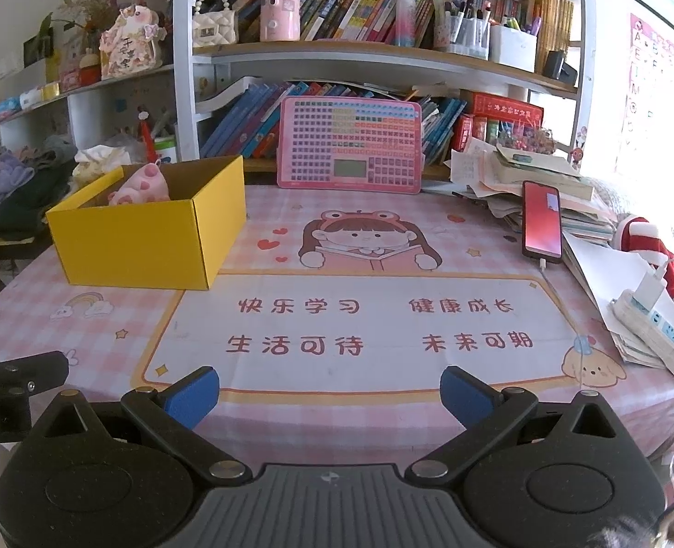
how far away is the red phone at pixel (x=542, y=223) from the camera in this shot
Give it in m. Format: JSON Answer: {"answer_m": 0.509}
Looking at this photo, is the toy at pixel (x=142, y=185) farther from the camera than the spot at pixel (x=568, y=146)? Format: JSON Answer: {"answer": false}
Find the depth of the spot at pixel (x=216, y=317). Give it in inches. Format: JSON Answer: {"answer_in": 14.2}
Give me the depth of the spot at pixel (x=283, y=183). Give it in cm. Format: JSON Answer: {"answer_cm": 72.7}
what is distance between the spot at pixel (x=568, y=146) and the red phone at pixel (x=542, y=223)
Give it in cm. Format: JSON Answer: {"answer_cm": 37.6}
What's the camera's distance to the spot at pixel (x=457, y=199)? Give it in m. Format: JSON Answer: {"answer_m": 0.729}
